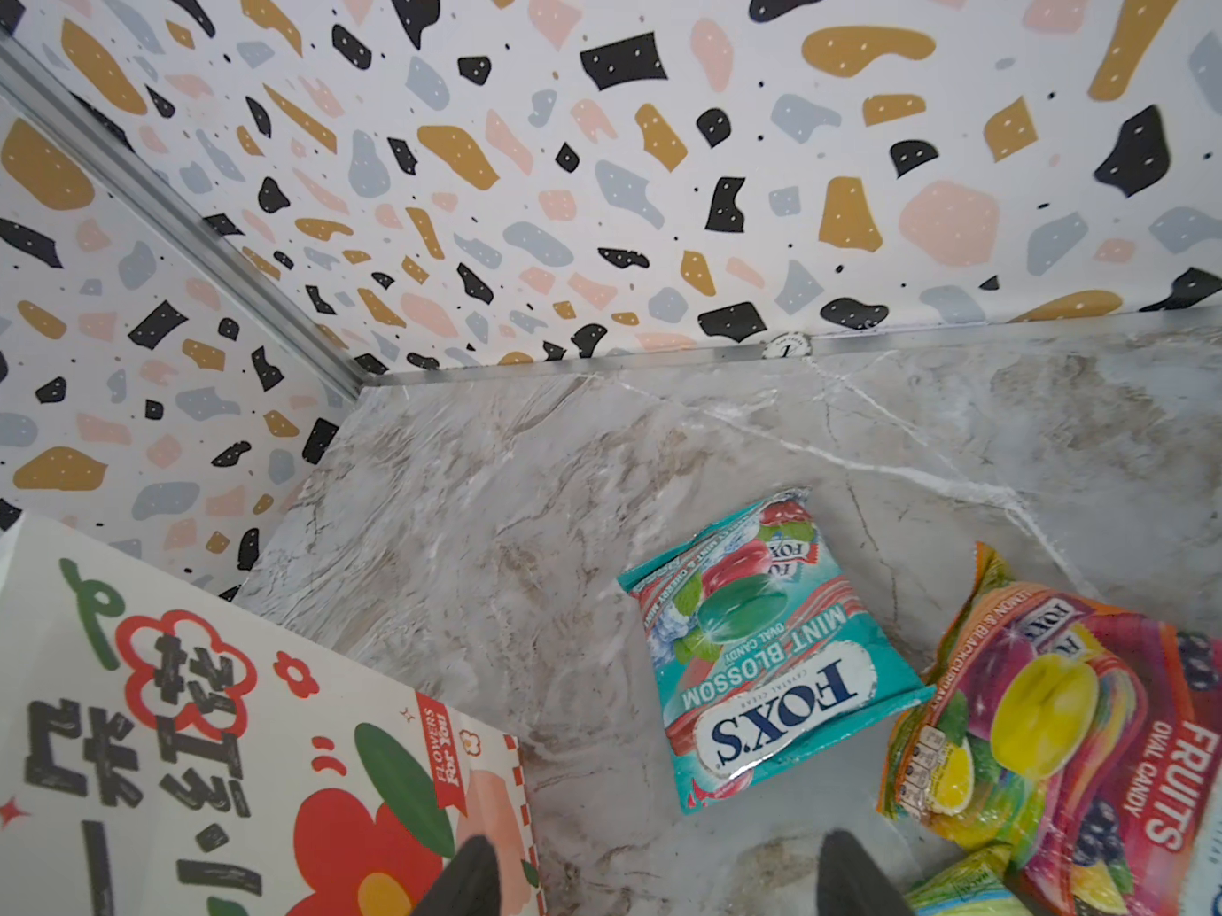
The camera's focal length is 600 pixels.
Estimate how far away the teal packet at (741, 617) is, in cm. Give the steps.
Physical span ≈ 14.0 cm
Edges: (700, 533), (810, 756)
Span in the image = √((810 - 700)² + (756 - 533)²) = 249 px
Distance = focal length · physical span / span in the image = 600 · 14.0 / 249 = 33.7 cm
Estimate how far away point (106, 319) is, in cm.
57.8
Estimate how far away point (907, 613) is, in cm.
32.7
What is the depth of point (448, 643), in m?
0.458
